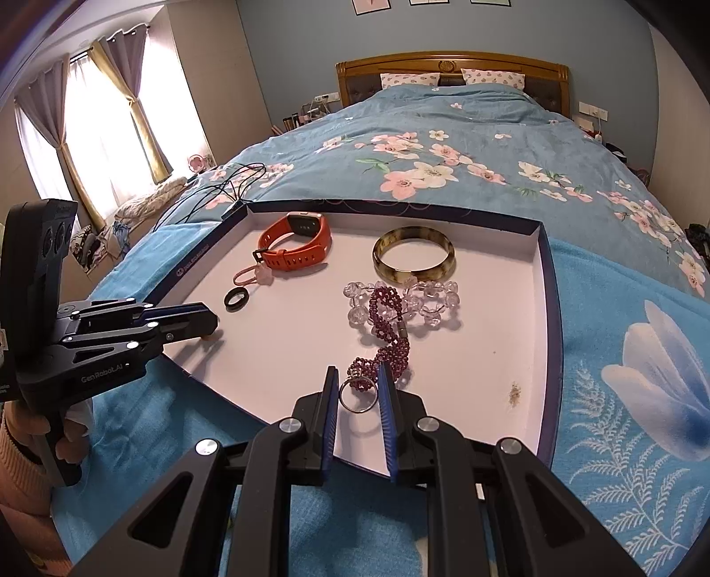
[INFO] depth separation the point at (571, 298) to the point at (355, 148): 41.1 centimeters
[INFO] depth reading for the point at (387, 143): 56.6 centimeters
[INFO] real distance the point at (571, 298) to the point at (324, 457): 18.2 centimeters
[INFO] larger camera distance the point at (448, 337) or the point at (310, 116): the point at (310, 116)
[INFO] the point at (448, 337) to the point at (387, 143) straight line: 58.3 centimeters
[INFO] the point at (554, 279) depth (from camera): 12.8 centimeters
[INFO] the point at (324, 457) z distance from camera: 7.0 centimeters
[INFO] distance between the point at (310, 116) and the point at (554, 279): 260.5 centimeters
